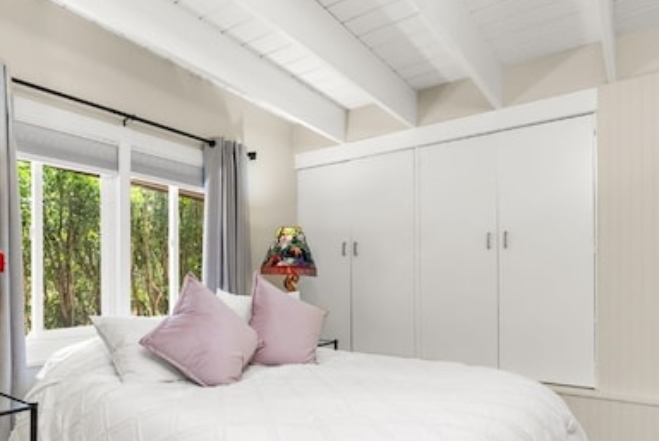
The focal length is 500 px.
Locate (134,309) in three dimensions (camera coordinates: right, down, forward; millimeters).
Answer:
(-1179, 537, 2831)

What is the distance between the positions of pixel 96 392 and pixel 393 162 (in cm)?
271

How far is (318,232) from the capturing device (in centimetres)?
413

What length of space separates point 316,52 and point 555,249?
1.85 meters

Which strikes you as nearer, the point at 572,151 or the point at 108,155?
the point at 108,155

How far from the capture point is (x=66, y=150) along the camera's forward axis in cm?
247

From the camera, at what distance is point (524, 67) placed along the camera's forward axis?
3.60 m

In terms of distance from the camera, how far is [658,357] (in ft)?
9.82

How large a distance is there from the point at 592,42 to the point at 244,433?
10.3 feet

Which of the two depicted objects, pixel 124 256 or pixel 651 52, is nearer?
pixel 124 256

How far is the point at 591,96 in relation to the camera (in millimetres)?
3277

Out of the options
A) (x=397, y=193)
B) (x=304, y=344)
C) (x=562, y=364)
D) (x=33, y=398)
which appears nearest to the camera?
(x=33, y=398)

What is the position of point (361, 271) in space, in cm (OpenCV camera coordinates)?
(22, 41, 389)

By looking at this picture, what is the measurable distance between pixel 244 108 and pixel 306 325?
1886 millimetres

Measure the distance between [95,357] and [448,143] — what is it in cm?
268

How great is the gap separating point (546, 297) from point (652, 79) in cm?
131

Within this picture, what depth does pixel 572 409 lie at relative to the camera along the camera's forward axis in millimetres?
3151

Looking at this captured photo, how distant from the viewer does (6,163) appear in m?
2.06

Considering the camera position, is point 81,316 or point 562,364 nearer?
point 81,316

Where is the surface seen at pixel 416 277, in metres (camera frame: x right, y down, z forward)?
(0.59, 0.42, 3.66)

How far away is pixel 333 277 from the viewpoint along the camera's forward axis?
4.02 meters

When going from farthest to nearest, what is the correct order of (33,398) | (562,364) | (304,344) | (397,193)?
(397,193), (562,364), (304,344), (33,398)

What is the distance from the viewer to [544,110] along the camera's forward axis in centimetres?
338
